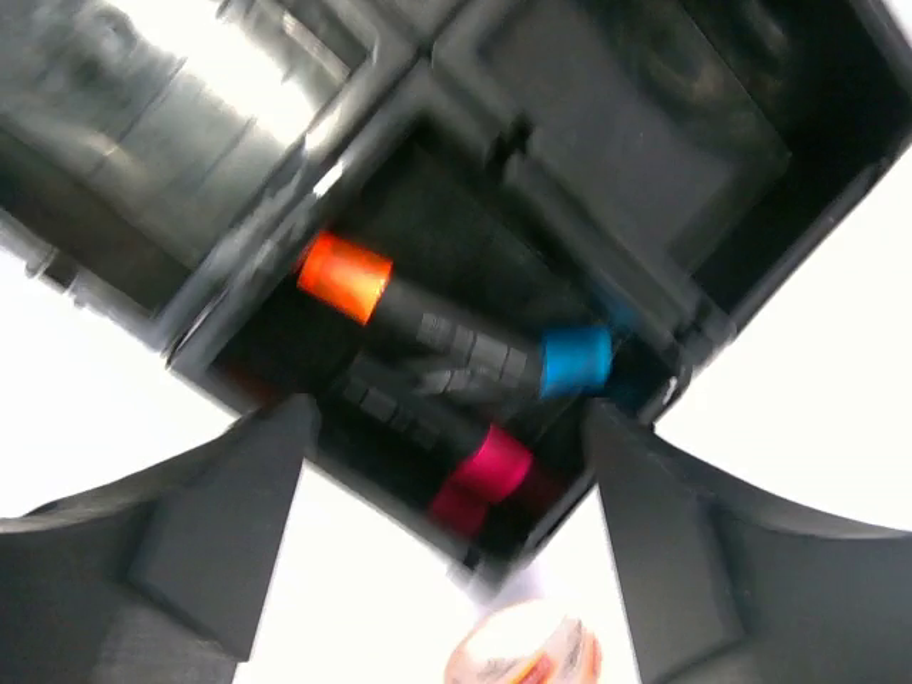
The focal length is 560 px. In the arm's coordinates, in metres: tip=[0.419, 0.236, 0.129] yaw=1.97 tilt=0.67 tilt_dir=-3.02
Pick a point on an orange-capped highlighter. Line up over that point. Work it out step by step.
Orange-capped highlighter: at (344, 274)
Going straight down, the gripper lands at: (411, 333)
Offset right in the image ≈ -0.026 m
Offset up in the image ≈ 0.026 m
Image right, in the arm's axes = (cos(yaw), sin(yaw)) = (cos(1.97), sin(1.97)) = (-0.389, 0.921)
Image up, in the arm's axes = (-sin(yaw), cos(yaw)) = (-0.921, -0.389)
Move = offset right × image right + offset up × image up = -0.026 × (-0.389, 0.921) + 0.026 × (-0.921, -0.389) = (-0.014, -0.034) m
Target = tip + move = (0.419, 0.236) + (-0.014, -0.034) = (0.405, 0.202) m
Length of the move = √((-0.014)² + (-0.034)²) = 0.037 m
Lined up before moving (within 0.02 m)? 0.037 ≥ 0.02, so no
